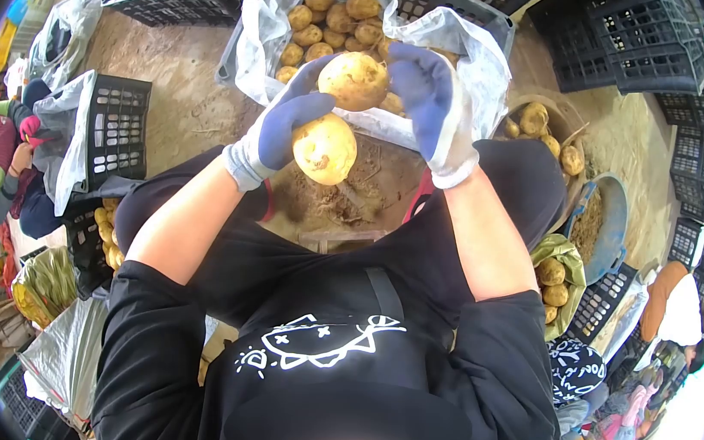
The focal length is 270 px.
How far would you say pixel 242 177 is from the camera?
0.270 metres

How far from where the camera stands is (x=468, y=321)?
0.300 metres

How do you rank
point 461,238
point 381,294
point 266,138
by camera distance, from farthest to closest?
point 381,294 > point 461,238 > point 266,138

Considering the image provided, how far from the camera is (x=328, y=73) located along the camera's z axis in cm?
22.3

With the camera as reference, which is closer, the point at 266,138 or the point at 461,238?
the point at 266,138

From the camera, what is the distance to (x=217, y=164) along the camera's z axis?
256 millimetres

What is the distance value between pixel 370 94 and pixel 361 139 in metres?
0.457

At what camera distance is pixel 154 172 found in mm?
700

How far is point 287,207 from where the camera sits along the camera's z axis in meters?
0.735

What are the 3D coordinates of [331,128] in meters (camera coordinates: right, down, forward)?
(-0.019, -0.086, 0.241)

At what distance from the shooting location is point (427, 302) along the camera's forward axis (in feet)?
1.340

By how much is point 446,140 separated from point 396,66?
0.278 ft

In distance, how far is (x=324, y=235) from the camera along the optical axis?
2.407 ft

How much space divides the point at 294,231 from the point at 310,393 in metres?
0.582

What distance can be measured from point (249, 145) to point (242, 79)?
21.5 cm

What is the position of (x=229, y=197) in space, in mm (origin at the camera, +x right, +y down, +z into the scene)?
(-138, -24, 275)

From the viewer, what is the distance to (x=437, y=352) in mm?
250

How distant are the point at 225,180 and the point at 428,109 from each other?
21.5 cm

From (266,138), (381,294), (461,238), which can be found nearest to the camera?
(266,138)

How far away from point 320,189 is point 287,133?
0.480m

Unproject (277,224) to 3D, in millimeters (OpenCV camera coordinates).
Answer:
(-216, 13, 748)

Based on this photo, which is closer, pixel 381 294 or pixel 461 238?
pixel 461 238
